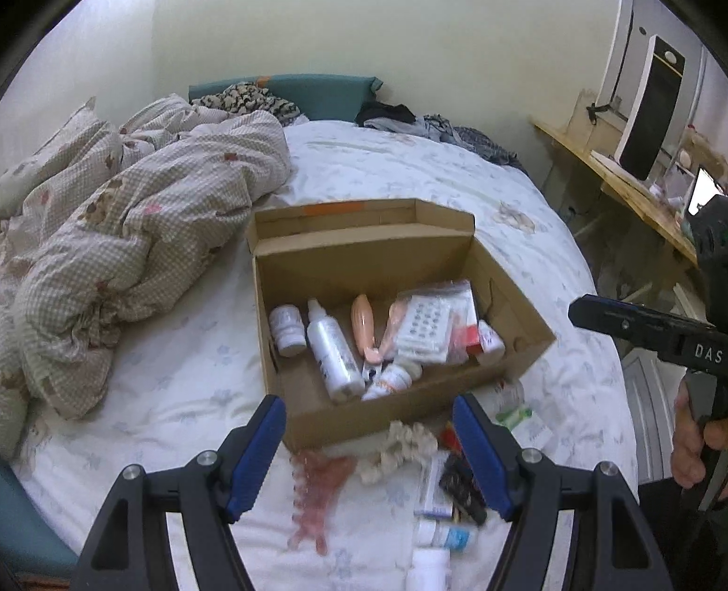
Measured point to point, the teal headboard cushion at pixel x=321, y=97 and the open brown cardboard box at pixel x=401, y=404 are 117.4 centimetres apart.
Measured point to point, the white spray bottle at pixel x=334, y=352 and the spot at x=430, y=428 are 12.8 centimetres apart.
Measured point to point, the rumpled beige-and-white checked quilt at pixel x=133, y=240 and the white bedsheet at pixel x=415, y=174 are 64.4 centimetres apart.
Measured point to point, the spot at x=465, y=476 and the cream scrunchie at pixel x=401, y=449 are 6.7 centimetres apart.
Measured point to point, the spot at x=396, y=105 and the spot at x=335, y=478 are 122.4 centimetres apart.
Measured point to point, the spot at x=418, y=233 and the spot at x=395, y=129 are 79.4 centimetres apart.
